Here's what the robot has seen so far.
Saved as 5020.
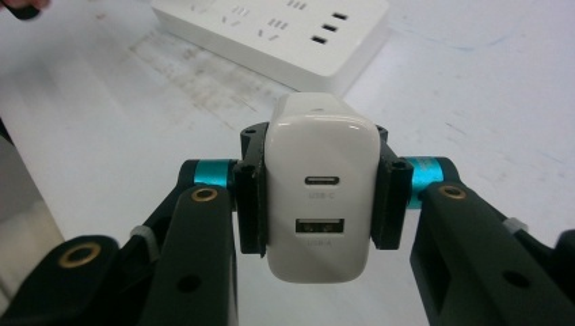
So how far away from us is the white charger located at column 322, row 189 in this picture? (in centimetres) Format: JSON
{"answer_cm": 8.9}
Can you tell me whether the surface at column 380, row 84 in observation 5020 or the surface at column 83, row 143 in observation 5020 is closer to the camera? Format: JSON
{"answer": "surface at column 380, row 84 in observation 5020"}
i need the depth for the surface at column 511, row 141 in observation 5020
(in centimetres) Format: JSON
{"answer_cm": 18.1}
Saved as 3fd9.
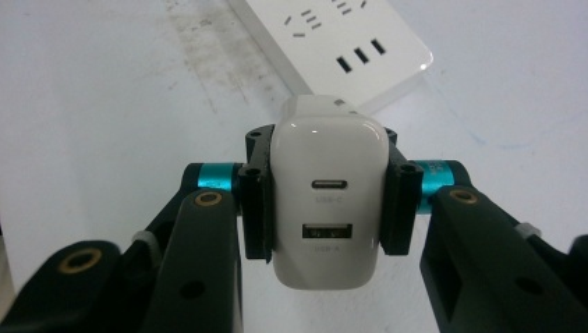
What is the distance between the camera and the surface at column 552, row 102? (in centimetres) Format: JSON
{"answer_cm": 22.9}
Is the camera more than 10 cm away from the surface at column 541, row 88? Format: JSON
{"answer": true}
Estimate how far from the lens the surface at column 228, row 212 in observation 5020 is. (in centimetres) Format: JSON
{"answer_cm": 6.9}
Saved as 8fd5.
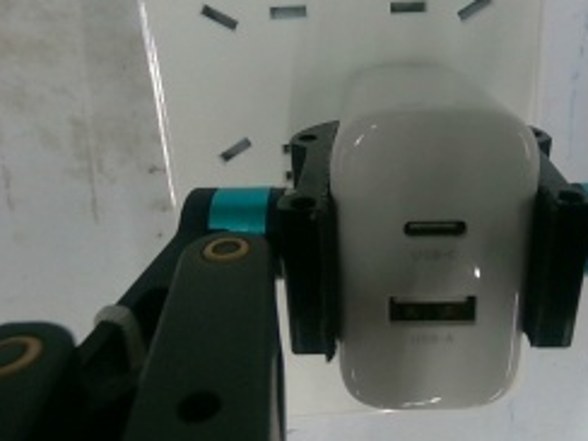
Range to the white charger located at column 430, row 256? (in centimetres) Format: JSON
{"answer_cm": 7.7}
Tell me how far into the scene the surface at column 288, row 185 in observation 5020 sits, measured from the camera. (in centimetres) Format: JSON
{"answer_cm": 9.0}
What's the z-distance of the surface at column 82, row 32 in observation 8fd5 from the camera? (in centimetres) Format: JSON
{"answer_cm": 14.1}
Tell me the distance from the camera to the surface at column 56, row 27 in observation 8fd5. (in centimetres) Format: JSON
{"answer_cm": 14.2}
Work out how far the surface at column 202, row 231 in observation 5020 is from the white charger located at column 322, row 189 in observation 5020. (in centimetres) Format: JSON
{"answer_cm": 4.0}
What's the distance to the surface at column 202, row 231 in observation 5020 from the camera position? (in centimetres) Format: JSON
{"answer_cm": 6.2}
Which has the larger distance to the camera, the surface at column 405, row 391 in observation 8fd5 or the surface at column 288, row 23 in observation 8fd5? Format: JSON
{"answer": "surface at column 288, row 23 in observation 8fd5"}
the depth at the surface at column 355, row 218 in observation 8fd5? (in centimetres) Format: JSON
{"answer_cm": 7.7}
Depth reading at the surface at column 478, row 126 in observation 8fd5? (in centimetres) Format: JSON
{"answer_cm": 7.1}
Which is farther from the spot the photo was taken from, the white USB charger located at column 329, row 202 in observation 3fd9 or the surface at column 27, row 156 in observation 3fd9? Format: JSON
{"answer": "surface at column 27, row 156 in observation 3fd9"}
